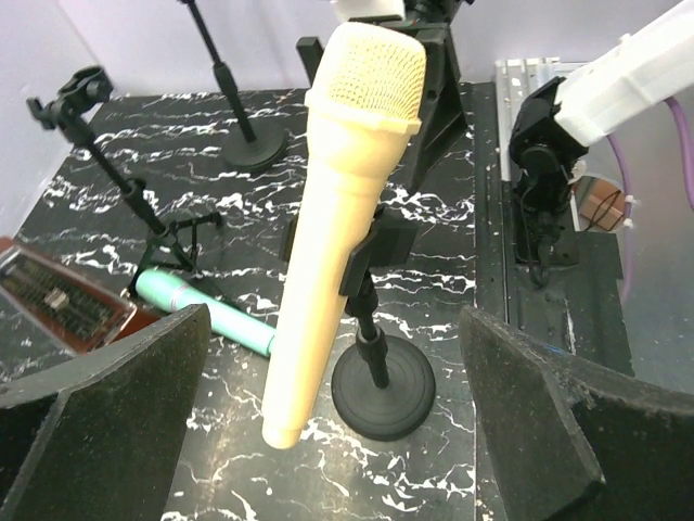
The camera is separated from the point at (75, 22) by 75.5 cm.
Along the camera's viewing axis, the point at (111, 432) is 8.5 cm out.
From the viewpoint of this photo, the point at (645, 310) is 45.3 cm away.
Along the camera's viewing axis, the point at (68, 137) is 36.6 cm out.
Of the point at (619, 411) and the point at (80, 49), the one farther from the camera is the point at (80, 49).
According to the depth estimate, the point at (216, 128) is 73.0 cm from the camera.
